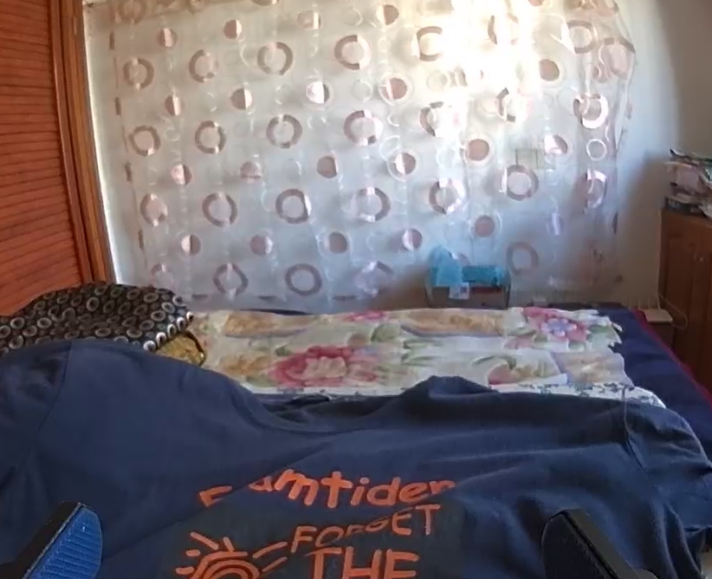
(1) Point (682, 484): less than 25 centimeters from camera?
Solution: No
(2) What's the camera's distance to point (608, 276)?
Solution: 212.8 centimeters
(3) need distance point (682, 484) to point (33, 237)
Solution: 136.5 centimeters
